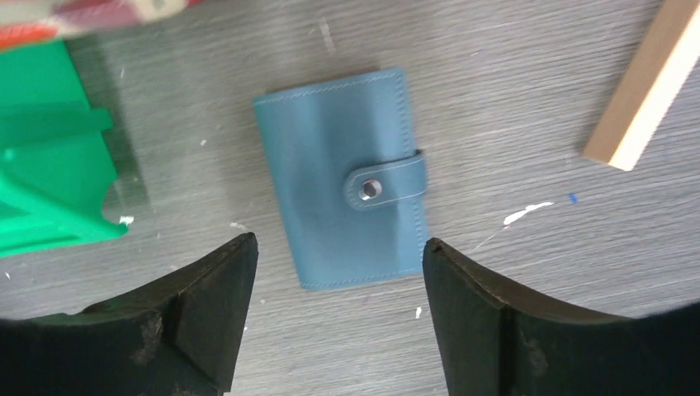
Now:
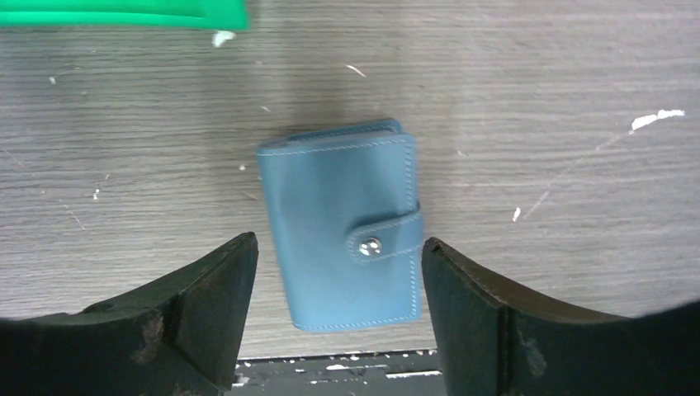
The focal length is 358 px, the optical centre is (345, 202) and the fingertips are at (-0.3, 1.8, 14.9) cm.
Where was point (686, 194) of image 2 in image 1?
[582, 269]
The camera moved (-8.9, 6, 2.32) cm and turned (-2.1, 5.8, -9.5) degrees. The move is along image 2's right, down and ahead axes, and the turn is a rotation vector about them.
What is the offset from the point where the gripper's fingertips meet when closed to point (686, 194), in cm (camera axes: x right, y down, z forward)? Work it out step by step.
Match in image 1: (582, 269)
Lens distortion: small
Without the rotation = (582, 269) rotated by (2.1, -5.8, 9.5) degrees = (520, 285)
Disparity in x = 520 − 686 = -166 px
Pixels from centre = 520 − 345 = 175 px
Depth = (focal length × move right − pixels from centre × move ahead) ÷ disparity = (358 × (-8.9) − 175 × 2.32) ÷ (-166) = (-3186.2 − 406) ÷ (-166) = -3592.2 ÷ (-166) = 21.6 cm
Right of the camera ≈ 20.8 cm
Down from the camera ≈ -0.5 cm
From the fingertips = (right, down, depth) − fingertips = (20.8, -0.5, 21.6) − (-0.3, 1.8, 14.9) = (21.1, -2.3, 6.7) cm
If I closed now, would that point be between the fingertips? no
